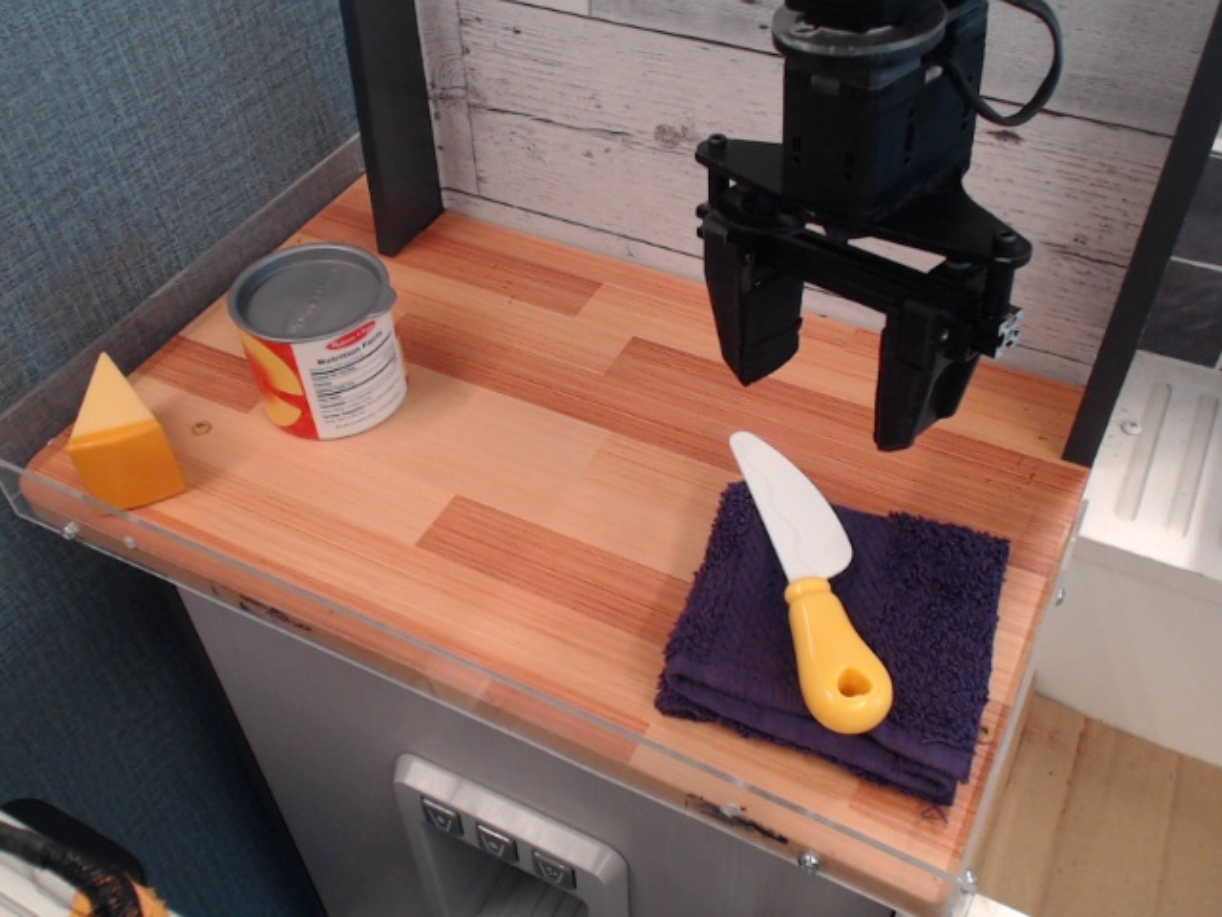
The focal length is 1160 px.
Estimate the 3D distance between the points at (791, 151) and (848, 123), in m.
0.021
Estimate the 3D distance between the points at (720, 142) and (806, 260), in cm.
4.4
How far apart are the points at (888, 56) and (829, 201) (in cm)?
4.2
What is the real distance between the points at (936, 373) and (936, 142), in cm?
5.8
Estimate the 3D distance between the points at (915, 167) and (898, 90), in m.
0.025
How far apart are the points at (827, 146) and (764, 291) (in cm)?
6.4
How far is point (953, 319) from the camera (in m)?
0.286
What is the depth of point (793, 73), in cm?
27.9
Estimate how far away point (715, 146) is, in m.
0.328
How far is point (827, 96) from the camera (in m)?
0.275
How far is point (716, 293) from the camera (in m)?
0.337
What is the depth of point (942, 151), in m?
0.296
